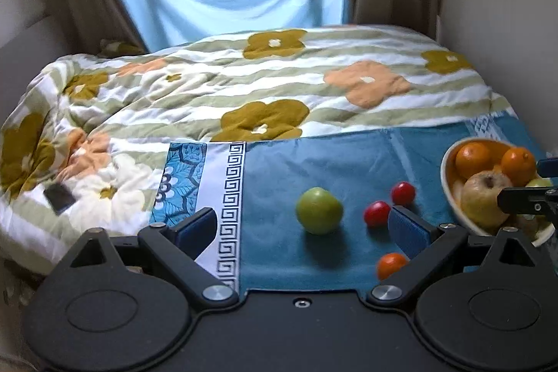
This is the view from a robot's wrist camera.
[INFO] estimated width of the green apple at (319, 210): 5.7 centimeters
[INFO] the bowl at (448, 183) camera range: 35.1 centimeters
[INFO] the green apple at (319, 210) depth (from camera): 30.6 centimeters
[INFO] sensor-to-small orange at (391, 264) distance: 26.3 centimeters
